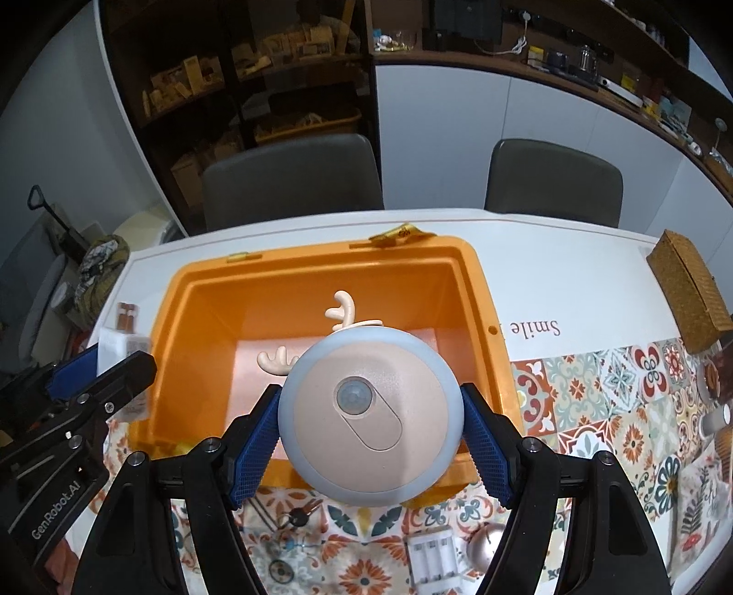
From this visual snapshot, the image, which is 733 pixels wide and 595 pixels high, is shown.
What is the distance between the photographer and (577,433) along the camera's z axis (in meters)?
0.261

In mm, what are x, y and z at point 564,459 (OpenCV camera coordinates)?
(62, 46, 66)

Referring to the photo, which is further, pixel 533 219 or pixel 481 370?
pixel 533 219

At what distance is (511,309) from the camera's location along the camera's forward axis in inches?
14.36

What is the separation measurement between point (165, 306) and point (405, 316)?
25.5 centimetres

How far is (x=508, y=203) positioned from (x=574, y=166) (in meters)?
0.191

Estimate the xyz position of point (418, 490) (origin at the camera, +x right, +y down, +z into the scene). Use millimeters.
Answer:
(17, 63, 87)

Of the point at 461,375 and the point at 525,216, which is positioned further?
the point at 525,216

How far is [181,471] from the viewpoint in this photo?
63mm

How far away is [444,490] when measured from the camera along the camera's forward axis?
14.1 centimetres

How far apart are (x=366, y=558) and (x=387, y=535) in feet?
0.119

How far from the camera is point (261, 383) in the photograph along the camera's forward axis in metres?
0.320

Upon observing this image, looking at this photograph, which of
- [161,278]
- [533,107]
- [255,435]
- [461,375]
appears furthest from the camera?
[533,107]

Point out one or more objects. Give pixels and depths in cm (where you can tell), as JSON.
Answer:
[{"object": "patterned tile-print mat", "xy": [596, 403], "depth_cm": 27.6}, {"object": "white battery holder", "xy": [431, 556]}, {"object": "rose-gold ball", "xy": [486, 547]}, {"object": "woven brown basket box", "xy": [687, 293]}]

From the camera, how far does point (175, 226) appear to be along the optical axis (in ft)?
3.493

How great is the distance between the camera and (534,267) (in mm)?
405

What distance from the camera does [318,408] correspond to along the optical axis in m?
0.092

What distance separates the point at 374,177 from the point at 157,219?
1.227 meters
